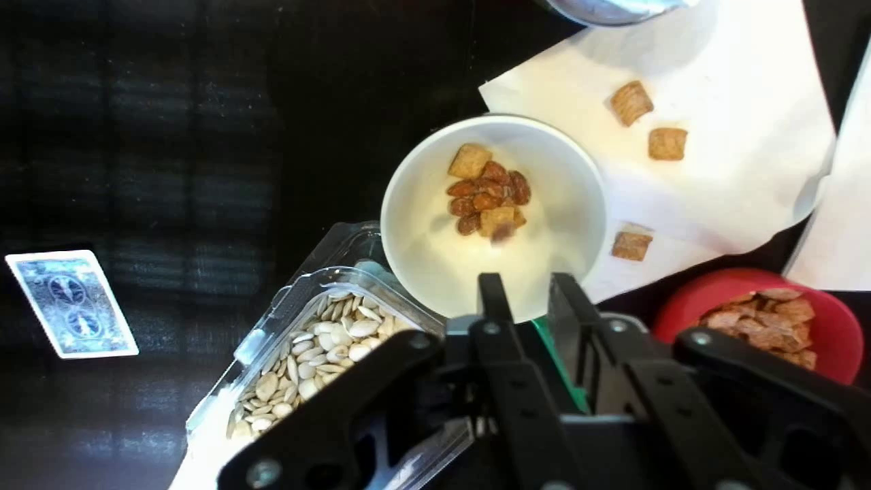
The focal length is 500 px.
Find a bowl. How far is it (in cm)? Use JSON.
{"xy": [463, 266], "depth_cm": 30.4}
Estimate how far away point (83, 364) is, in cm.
38.2
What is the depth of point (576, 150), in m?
0.227
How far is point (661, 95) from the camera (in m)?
0.278
